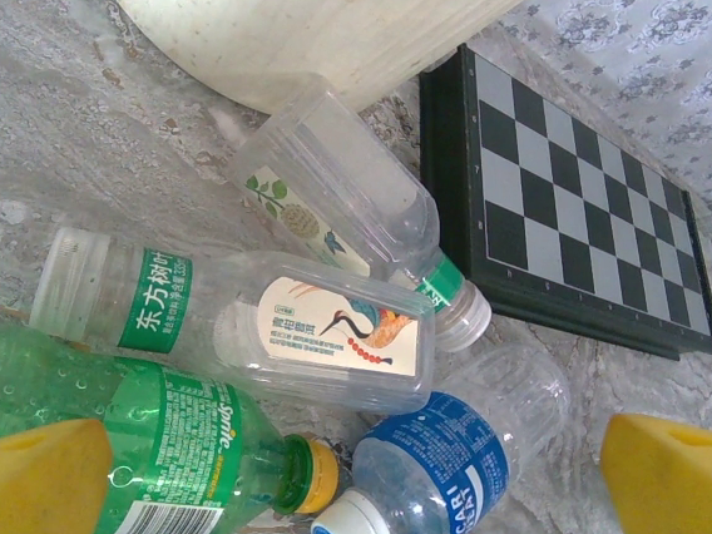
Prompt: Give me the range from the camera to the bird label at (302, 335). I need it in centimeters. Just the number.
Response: 19.2

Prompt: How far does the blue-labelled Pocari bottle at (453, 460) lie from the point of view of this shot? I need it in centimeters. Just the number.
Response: 22.0

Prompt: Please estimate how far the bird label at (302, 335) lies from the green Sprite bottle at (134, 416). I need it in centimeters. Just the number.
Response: 6.6

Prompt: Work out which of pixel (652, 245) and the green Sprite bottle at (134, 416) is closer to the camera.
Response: green Sprite bottle at (134, 416)

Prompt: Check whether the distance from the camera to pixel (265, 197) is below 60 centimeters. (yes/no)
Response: Yes.

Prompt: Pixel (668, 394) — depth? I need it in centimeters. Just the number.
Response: 48.1

